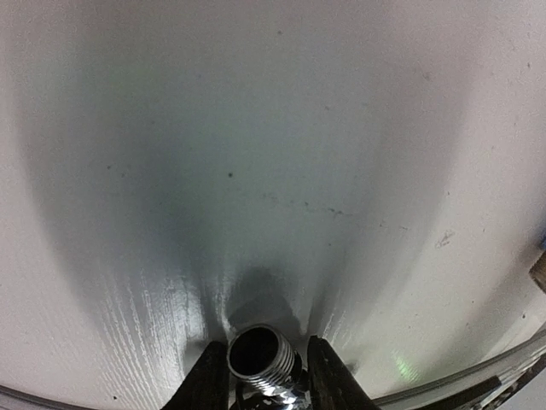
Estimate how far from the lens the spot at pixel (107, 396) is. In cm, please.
Roughly 11.3 cm from the viewpoint.
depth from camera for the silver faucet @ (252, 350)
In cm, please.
Looks like 8.6 cm.
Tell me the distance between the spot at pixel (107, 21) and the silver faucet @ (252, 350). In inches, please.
Just about 3.8 in.
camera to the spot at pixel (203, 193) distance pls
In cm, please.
Somewhere near 6.4 cm.
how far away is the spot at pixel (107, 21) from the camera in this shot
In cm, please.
It's about 4.2 cm away.
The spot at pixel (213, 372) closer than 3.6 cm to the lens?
no
